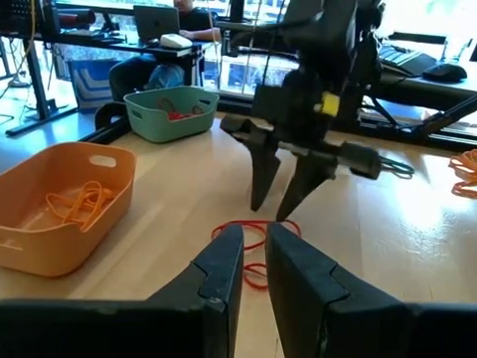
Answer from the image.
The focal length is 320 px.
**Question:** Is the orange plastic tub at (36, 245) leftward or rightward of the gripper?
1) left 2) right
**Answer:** 1)

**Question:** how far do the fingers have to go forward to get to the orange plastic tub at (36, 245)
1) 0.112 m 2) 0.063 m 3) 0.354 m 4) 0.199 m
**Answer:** 1)

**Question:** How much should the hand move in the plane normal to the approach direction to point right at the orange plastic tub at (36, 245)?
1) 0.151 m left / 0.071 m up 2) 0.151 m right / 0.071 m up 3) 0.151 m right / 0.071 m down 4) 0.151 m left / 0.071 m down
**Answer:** 4)

